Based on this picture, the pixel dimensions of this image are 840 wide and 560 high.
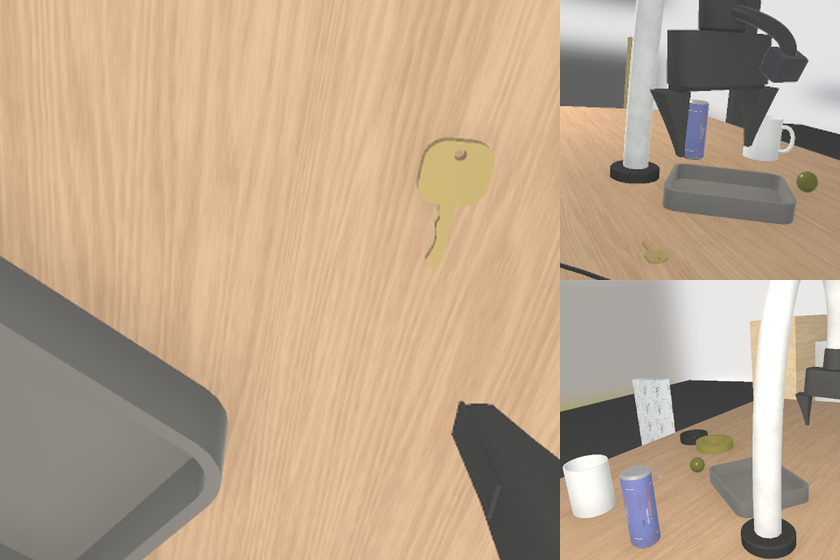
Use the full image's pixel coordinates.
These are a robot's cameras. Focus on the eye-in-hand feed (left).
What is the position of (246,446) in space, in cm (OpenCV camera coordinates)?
(-1.6, 7.4, 29.0)

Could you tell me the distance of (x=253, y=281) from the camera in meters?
0.243

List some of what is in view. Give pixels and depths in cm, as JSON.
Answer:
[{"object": "key", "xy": [451, 183], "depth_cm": 21.7}]

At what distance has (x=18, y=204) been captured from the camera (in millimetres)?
226

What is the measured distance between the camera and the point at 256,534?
323 millimetres

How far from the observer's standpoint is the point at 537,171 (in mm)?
217

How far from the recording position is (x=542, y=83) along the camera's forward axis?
0.660ft

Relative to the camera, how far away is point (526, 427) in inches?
11.00

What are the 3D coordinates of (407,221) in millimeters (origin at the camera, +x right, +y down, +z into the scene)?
(45, -21, 228)

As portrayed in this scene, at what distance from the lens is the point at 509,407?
0.898 feet

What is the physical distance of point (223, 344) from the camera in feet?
0.851
